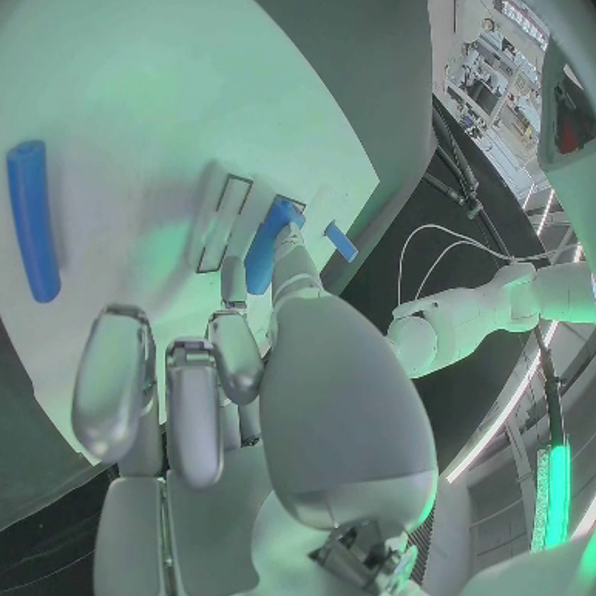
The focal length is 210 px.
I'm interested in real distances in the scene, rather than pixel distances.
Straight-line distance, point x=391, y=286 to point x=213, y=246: 70 centimetres.
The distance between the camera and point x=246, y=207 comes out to 12 centimetres.
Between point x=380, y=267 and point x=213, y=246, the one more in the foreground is point x=213, y=246.
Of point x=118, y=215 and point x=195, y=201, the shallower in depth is point x=118, y=215.
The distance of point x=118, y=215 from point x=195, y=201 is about 4 centimetres.
